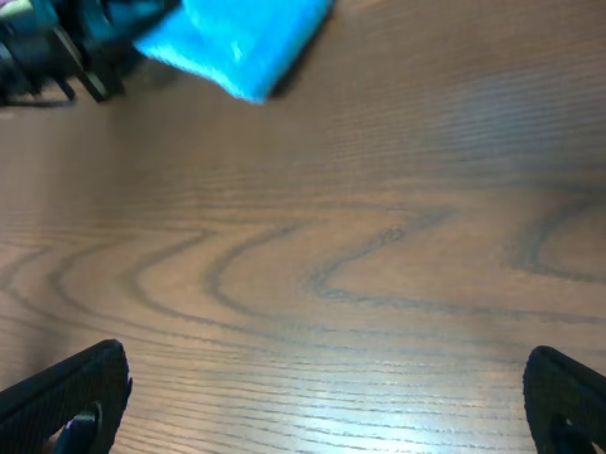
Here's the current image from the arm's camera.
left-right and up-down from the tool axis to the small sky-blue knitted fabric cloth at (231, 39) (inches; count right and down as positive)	(-2.9, -2.8)
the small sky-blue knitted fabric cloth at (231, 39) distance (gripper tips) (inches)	11.9
